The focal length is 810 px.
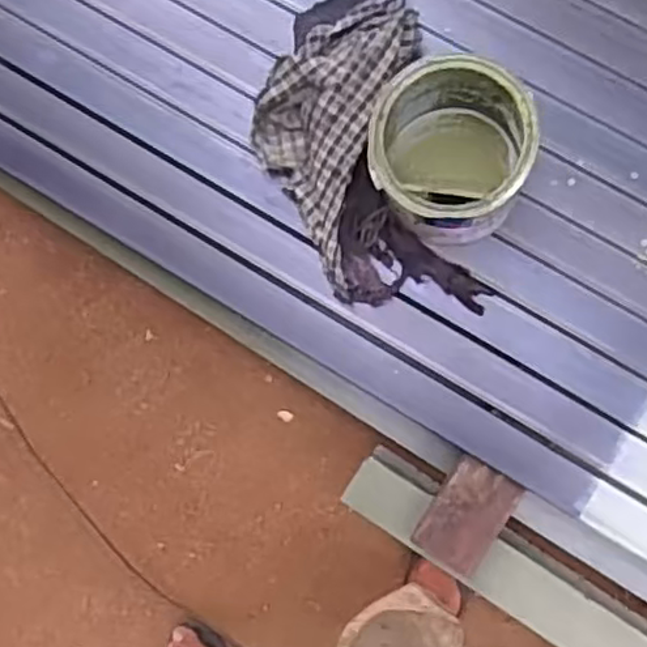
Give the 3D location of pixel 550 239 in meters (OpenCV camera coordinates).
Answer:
(0.278, -0.101, 1.002)

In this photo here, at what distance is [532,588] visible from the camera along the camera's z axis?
3.487ft

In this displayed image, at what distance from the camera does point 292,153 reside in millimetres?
1023

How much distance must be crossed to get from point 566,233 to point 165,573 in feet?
2.727

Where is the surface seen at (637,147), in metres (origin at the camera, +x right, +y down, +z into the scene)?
(0.375, -0.210, 0.984)

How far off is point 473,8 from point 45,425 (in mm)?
929

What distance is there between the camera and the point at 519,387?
3.309ft

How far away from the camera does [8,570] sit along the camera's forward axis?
4.470ft

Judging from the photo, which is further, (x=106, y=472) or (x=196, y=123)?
(x=106, y=472)

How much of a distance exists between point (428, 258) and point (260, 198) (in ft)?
0.744

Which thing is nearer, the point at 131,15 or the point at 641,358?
the point at 641,358

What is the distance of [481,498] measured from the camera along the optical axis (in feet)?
3.340

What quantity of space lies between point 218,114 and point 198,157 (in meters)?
0.066

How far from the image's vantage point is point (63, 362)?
137.0cm

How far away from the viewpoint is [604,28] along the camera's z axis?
105.9cm

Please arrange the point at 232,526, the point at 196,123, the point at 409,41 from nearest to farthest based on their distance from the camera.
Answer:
the point at 409,41 → the point at 196,123 → the point at 232,526

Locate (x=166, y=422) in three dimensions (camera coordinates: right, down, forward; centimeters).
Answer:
(-25.9, 16.5, 134.1)

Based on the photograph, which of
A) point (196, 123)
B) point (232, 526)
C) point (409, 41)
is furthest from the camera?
point (232, 526)

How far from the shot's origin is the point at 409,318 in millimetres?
1023

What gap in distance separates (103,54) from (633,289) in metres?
0.757

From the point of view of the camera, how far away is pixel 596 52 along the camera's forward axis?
3.451ft

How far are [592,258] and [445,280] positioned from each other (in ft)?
0.592
